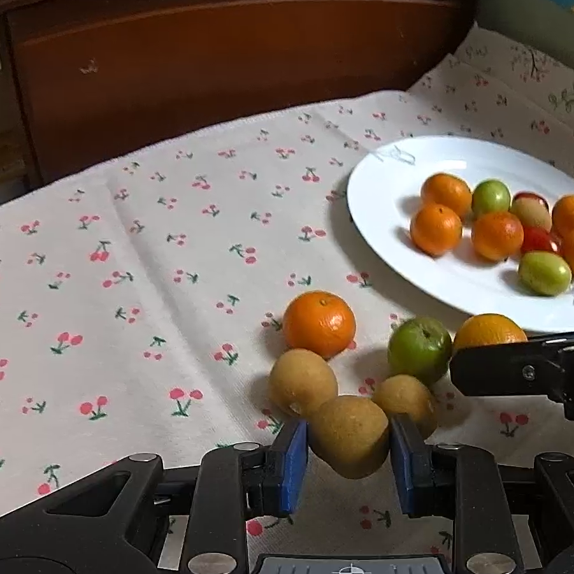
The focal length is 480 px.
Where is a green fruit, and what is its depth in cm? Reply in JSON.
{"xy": [544, 272], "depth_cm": 25.2}
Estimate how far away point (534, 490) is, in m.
0.091
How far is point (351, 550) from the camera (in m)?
0.161
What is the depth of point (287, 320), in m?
0.212
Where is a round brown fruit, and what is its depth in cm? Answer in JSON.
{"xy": [350, 436], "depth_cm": 13.8}
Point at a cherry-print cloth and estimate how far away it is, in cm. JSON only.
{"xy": [98, 321], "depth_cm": 21.8}
